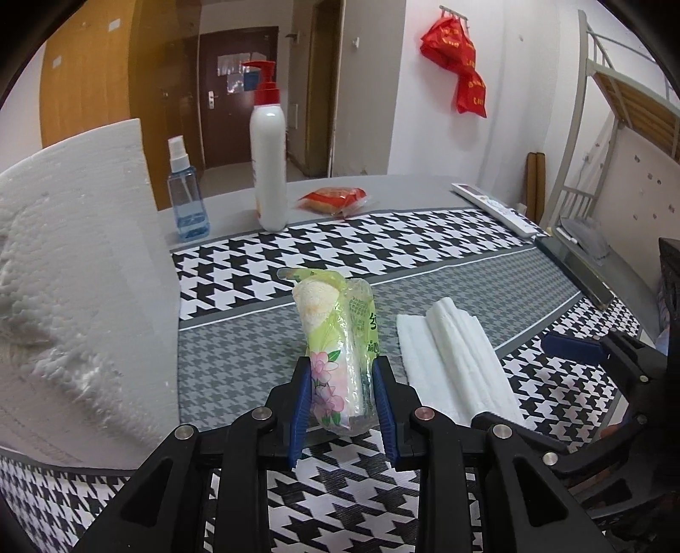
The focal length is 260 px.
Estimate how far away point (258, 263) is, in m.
0.25
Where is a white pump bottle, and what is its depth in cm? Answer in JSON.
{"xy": [268, 162], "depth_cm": 23.5}
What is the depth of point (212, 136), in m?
2.72
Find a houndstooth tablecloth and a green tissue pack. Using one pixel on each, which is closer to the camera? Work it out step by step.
Houndstooth tablecloth: pixel (383, 243), depth ≈ 28.8 cm
Green tissue pack: pixel (336, 340), depth ≈ 11.4 cm
Compare the depths: 11.4 < 28.8
Closer to the camera: green tissue pack
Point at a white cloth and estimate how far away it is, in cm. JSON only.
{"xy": [455, 362], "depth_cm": 15.7}
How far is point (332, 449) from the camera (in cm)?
12.9
